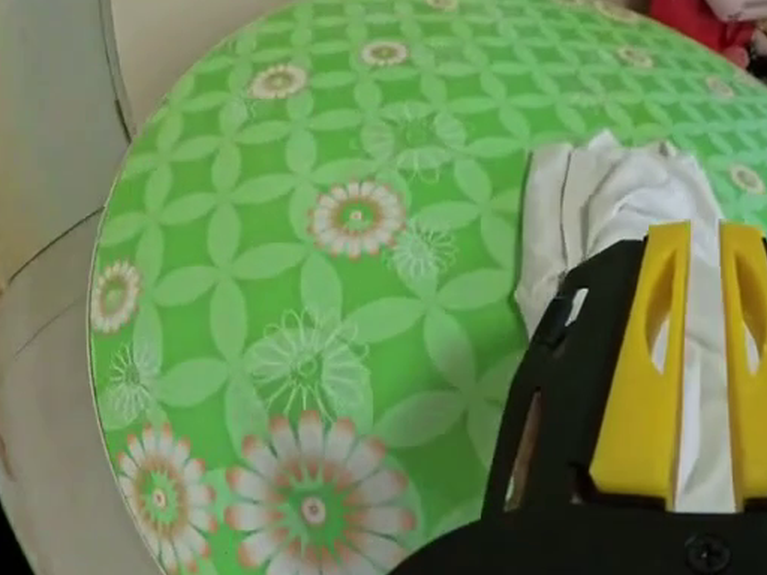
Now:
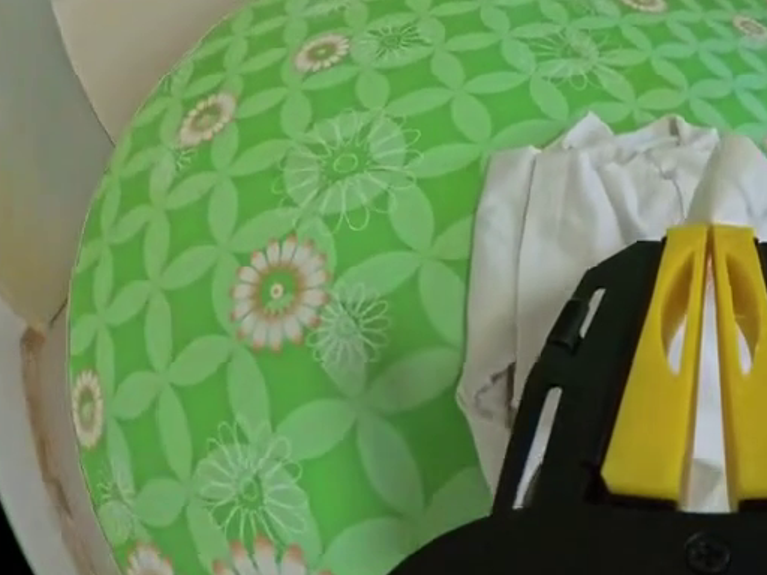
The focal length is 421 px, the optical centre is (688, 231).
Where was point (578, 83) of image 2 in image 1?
[592, 111]
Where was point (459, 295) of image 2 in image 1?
[512, 238]
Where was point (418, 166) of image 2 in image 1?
[476, 148]
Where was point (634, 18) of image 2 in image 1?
[629, 70]
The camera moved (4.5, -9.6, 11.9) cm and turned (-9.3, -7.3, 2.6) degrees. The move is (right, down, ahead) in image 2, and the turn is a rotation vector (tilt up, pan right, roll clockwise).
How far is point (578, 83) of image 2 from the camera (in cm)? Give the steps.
Match in image 1: (592, 111)
Lens distortion: too large to triangulate
Depth ≈ 43.6 cm
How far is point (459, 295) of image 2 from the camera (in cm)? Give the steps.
Match in image 1: (512, 238)
Lens distortion: too large to triangulate
Depth ≈ 27.3 cm
